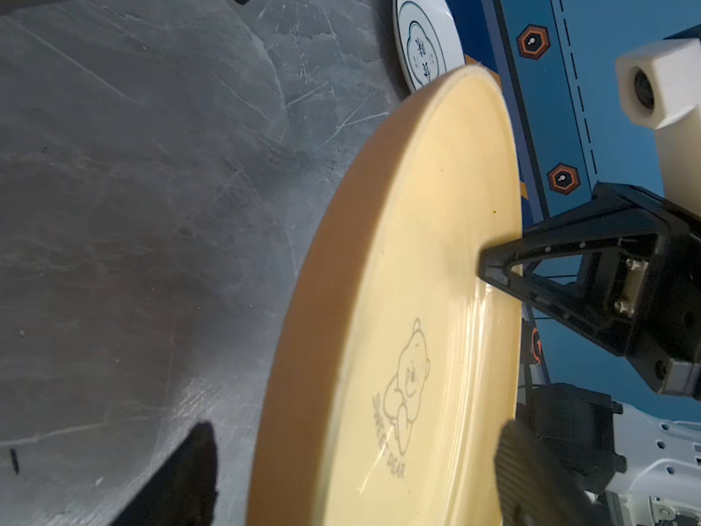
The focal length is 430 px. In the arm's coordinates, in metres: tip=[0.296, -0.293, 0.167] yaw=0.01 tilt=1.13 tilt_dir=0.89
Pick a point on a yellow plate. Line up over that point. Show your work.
Yellow plate: pixel (389, 396)
Spot straight below the gripper: (60, 402)
Gap right in the image ≈ 0.048 m
Gap up in the image ≈ 0.006 m
Image right, in the arm's axes = (cos(yaw), sin(yaw)) = (cos(0.01), sin(0.01)) = (1.000, 0.010)
Image up, in the arm's axes = (-sin(yaw), cos(yaw)) = (-0.010, 1.000)
Move = gap right × image right + gap up × image up = 0.048 × (1.000, 0.010) + 0.006 × (-0.010, 1.000) = (0.048, 0.006) m
New position = tip + move = (0.296, -0.293) + (0.048, 0.006) = (0.344, -0.287) m
Distance to move = √(0.048² + 0.006²) = 0.048 m
Lined up to begin with (within 0.02 m)? 0.048 ≥ 0.02, so no
